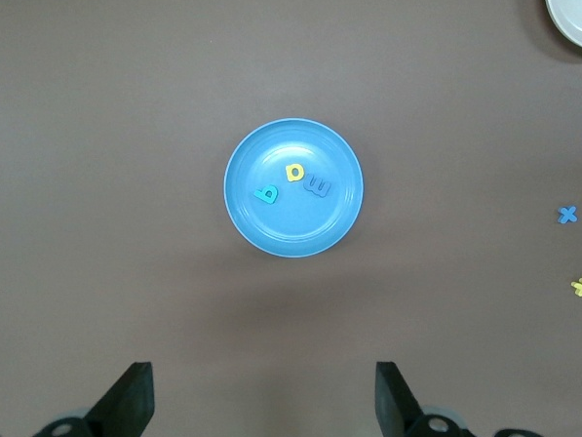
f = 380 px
pixel (467, 270) camera depth: 0.583m
pixel (101, 136) depth: 0.547m
3D distance between pixel (244, 87) and pixel (23, 272): 0.442m
pixel (23, 272) distance to camera: 0.577m
pixel (283, 236) / pixel (467, 270) distance: 0.291m
